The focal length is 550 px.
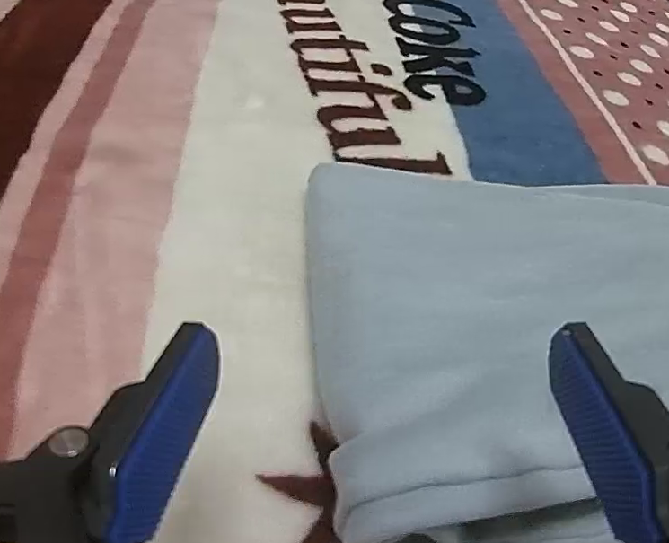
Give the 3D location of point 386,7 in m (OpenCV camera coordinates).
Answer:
(0.036, -0.191, 0.365)

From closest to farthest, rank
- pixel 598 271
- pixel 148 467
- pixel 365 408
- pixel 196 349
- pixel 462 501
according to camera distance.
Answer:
1. pixel 148 467
2. pixel 196 349
3. pixel 462 501
4. pixel 365 408
5. pixel 598 271

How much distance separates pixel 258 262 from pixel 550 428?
0.405 feet

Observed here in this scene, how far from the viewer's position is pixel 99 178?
0.225 m

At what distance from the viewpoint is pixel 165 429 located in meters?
0.093

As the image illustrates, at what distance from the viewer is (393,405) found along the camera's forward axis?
0.536 ft

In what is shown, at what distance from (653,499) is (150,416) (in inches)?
3.21

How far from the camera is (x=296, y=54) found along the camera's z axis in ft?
1.017

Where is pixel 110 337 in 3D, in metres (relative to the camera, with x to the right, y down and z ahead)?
(-0.080, 0.026, 0.184)

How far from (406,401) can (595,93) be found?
27.7 centimetres

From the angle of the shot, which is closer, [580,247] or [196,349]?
[196,349]

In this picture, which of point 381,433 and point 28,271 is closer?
point 381,433

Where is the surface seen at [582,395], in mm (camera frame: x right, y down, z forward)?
(48, 26, 99)

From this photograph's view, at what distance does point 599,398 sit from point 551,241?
0.145 m

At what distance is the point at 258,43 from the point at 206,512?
261 millimetres

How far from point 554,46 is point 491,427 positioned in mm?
324

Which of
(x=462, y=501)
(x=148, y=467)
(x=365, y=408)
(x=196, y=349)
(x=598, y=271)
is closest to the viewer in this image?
(x=148, y=467)

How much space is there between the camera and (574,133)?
11.61 inches

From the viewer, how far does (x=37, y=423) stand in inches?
6.31

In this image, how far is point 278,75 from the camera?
0.293m

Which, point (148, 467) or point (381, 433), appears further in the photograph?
point (381, 433)

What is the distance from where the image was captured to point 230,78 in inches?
11.24

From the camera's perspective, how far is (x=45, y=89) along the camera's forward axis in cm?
25.4
